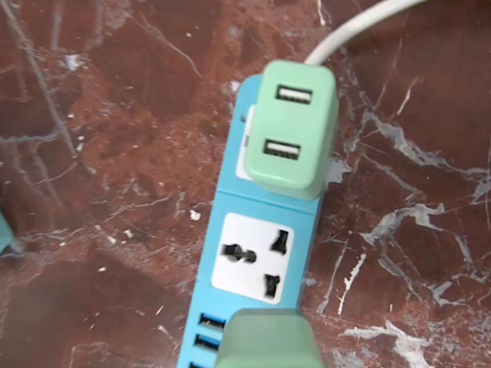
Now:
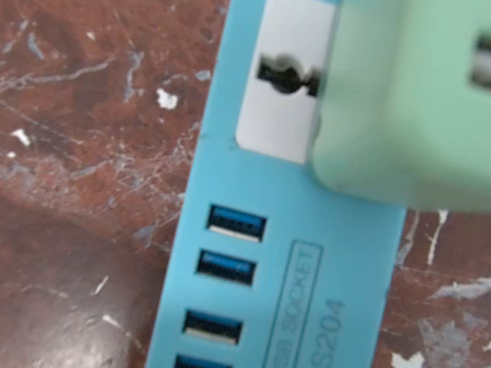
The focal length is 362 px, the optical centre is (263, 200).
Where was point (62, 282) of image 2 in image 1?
[142, 307]
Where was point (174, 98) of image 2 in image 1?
[198, 215]
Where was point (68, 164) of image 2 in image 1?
[148, 247]
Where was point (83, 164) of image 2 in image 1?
[154, 247]
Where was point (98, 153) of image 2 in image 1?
[161, 242]
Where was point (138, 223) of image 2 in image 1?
[178, 279]
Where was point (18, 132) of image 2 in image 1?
[127, 231]
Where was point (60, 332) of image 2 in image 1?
[139, 333]
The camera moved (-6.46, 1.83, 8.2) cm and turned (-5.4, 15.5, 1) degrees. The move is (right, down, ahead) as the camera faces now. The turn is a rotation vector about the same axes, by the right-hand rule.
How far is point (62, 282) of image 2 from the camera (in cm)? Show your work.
Same point in image 1: (142, 307)
Lens distortion: small, but non-square pixels can throw off triangulation
Estimated depth ≈ 10.5 cm
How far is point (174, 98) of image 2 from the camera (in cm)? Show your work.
Same point in image 1: (198, 215)
Lens distortion: small, but non-square pixels can throw off triangulation
Estimated depth ≈ 10.7 cm
